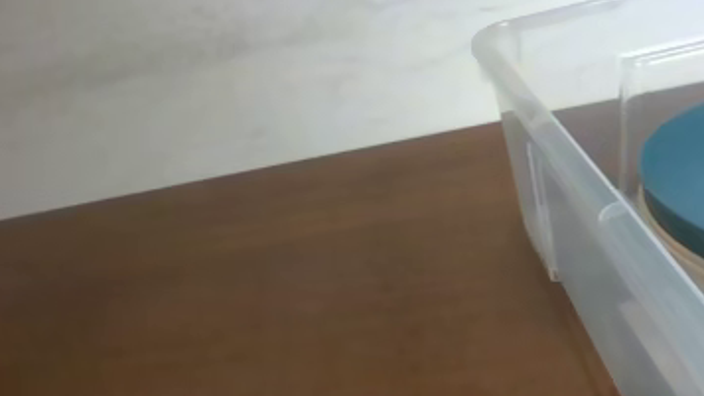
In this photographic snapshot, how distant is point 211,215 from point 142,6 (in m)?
0.201

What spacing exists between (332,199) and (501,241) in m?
0.170

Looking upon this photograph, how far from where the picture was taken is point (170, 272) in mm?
510

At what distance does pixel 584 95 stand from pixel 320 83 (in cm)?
26.9

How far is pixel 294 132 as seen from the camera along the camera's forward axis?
0.639 m

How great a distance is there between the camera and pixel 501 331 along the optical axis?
35.9 centimetres

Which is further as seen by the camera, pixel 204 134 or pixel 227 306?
pixel 204 134

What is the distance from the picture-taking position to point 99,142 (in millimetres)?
658

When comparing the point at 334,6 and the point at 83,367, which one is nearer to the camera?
the point at 83,367

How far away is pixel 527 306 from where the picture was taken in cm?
37.2

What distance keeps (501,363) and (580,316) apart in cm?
5.5

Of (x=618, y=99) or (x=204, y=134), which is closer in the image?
(x=618, y=99)

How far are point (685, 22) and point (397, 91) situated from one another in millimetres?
272

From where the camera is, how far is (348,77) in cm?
61.1

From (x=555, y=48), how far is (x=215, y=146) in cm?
36.2

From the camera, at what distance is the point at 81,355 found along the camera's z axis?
436 mm

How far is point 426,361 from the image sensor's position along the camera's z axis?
0.352 m

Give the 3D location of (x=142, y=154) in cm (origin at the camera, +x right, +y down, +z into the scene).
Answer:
(-21.3, -4.4, 66.0)

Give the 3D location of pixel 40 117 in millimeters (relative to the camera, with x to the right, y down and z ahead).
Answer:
(-312, -81, 650)

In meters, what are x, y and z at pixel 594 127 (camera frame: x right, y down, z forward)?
(0.164, -0.048, 0.432)

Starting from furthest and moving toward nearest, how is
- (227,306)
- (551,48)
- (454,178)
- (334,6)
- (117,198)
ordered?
(117,198)
(334,6)
(454,178)
(227,306)
(551,48)

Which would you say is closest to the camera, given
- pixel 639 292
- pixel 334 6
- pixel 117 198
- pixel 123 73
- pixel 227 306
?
pixel 639 292

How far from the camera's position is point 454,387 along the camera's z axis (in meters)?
0.331
